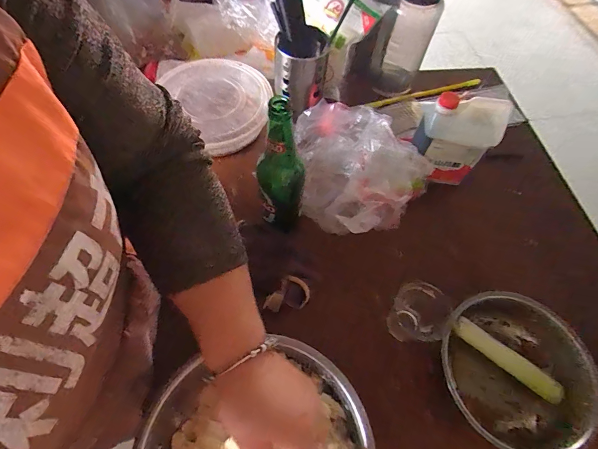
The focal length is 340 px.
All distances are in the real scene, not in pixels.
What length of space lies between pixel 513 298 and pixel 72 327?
52.2cm

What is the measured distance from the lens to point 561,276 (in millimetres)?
763

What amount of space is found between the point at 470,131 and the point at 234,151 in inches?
16.41

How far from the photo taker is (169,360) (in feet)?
1.70

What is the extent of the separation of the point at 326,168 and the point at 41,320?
0.51 meters

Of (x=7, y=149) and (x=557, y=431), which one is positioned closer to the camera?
(x=7, y=149)

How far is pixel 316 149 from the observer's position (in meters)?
0.61

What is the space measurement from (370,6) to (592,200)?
59.16 inches

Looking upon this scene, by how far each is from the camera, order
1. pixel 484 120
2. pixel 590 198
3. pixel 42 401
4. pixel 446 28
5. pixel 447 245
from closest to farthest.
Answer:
pixel 42 401, pixel 484 120, pixel 447 245, pixel 590 198, pixel 446 28

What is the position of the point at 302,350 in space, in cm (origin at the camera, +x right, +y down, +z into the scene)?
(0.5, 15.7, 42.0)

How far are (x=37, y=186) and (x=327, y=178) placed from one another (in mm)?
504

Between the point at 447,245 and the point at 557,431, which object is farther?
the point at 447,245

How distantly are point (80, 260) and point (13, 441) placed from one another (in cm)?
9.1

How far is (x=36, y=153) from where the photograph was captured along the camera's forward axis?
0.535 ft

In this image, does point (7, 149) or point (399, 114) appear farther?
point (399, 114)

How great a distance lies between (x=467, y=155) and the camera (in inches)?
21.99

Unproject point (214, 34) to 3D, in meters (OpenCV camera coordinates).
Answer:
(-0.350, -0.784, 1.389)

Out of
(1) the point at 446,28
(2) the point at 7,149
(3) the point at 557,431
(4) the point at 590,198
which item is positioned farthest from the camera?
(1) the point at 446,28

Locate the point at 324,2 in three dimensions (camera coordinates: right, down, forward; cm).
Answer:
(4.8, -42.0, 63.9)

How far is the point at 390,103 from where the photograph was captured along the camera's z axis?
733 millimetres

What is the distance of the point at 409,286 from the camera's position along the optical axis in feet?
1.56

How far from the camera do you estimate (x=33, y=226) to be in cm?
16.2

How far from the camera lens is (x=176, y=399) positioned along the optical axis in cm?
43.5
